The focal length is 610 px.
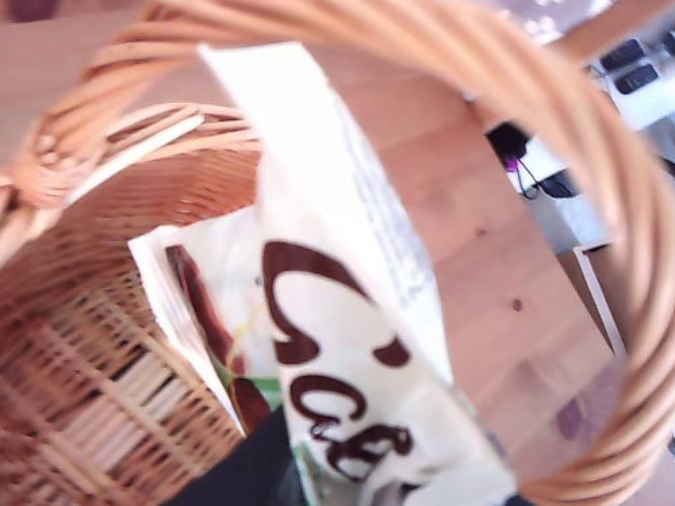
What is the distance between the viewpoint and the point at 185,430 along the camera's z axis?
0.299 meters

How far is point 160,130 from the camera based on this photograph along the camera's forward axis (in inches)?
8.97

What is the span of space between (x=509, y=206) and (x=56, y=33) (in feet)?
1.169

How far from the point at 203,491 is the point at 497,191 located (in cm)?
46.4

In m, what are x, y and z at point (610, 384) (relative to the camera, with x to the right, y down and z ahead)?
(0.219, 0.106, 0.498)

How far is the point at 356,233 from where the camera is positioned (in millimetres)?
69

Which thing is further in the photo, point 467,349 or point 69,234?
point 467,349

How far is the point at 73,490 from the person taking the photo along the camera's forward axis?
26.6cm

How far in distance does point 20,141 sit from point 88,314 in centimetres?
10.1

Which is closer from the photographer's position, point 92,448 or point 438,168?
point 92,448

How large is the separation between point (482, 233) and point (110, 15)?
0.304 m

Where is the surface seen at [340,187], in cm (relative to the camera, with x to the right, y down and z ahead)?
(0.0, -0.8, 7.2)

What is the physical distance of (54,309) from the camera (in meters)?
0.288

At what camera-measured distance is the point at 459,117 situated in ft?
1.720

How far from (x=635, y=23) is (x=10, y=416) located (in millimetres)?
461

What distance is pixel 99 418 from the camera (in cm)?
28.2

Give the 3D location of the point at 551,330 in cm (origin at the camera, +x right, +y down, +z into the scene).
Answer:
(16.7, 6.1, 48.5)

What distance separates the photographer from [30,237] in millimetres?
193

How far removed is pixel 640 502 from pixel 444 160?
0.984 ft

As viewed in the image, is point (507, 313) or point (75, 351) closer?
point (75, 351)

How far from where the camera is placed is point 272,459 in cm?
9.4
